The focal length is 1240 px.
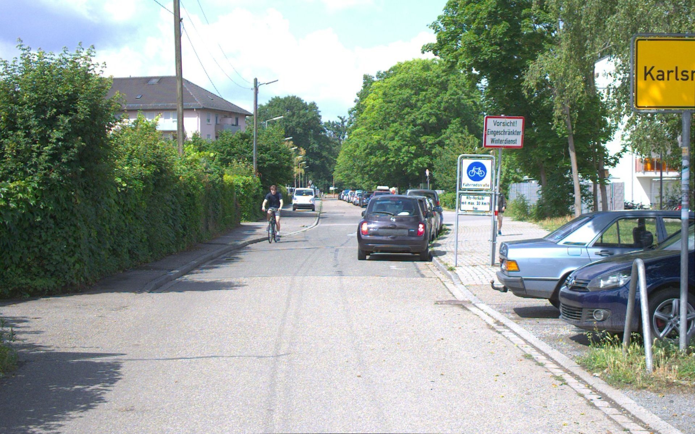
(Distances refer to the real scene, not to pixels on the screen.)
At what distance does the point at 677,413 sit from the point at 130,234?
1561 centimetres

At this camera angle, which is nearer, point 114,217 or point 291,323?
point 291,323

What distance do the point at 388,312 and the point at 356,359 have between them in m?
4.96

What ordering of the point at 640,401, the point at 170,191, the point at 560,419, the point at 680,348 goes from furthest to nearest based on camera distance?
1. the point at 170,191
2. the point at 680,348
3. the point at 640,401
4. the point at 560,419

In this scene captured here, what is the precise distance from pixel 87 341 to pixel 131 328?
4.32ft

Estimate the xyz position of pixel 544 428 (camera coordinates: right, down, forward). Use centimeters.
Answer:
(134, 144, 835)

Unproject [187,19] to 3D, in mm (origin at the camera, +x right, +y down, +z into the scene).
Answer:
(-4046, -4937, 31850)

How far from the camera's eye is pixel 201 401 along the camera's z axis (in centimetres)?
910

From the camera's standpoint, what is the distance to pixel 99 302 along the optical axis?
1693cm

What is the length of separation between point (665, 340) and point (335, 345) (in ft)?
10.8

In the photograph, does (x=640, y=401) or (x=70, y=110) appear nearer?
(x=640, y=401)

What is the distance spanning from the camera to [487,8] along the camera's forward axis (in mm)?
48162

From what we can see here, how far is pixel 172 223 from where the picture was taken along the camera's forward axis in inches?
1093

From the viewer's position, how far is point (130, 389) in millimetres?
9587

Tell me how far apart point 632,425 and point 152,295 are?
11.1 m

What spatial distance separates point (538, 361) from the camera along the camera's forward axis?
11845mm

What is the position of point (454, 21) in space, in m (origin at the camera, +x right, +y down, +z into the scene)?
(4.76, -8.28, 54.15)

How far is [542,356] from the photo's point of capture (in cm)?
1220

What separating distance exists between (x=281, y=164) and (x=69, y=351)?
61.1 m

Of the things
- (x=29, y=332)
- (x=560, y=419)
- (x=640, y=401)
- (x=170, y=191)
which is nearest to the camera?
(x=560, y=419)

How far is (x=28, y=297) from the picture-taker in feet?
57.9

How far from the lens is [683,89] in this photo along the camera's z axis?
34.2ft

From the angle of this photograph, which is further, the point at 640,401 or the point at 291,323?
the point at 291,323
